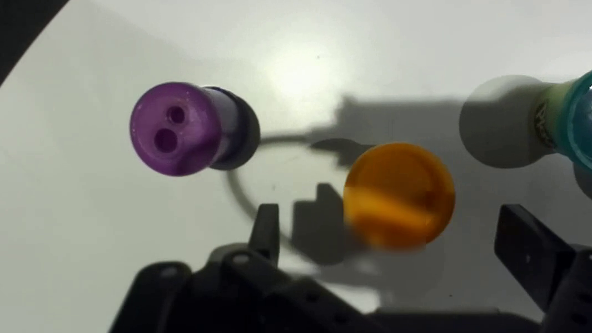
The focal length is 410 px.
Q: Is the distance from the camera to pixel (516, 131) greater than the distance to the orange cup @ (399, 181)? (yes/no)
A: Yes.
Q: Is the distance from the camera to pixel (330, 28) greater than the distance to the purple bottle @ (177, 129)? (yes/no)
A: Yes.
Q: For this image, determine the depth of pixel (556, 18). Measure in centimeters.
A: Roughly 22 centimeters.
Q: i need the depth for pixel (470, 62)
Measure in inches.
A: Roughly 9 inches.
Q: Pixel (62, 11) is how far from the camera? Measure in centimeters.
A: Roughly 26 centimeters.
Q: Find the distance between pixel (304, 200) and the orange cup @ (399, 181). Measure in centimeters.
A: Roughly 8 centimeters.
